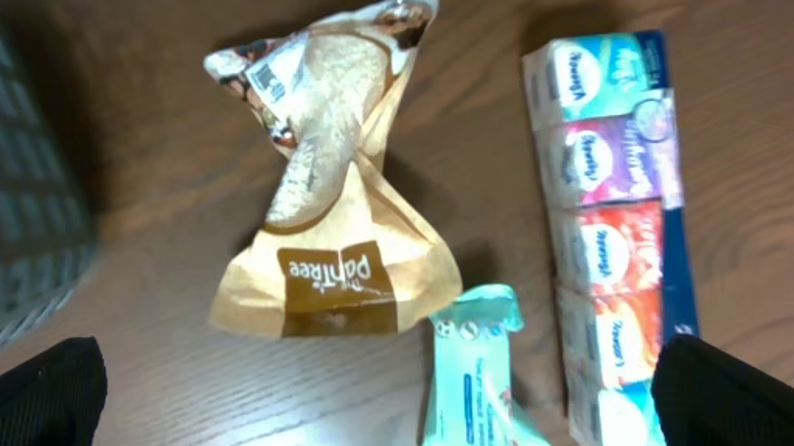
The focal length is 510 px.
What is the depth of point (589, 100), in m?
0.304
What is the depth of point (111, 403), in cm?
33.1
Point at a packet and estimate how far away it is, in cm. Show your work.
Pixel: (345, 269)
Endpoints: (312, 23), (338, 333)
Size in pixels = √((338 - 312)² + (333 - 23)²) = 311 px
Actual size ≈ 18.6 cm
Depth = focal length × actual size / size in pixels = 510 × 18.6 / 311 = 30.5 cm
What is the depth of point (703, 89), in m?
0.370
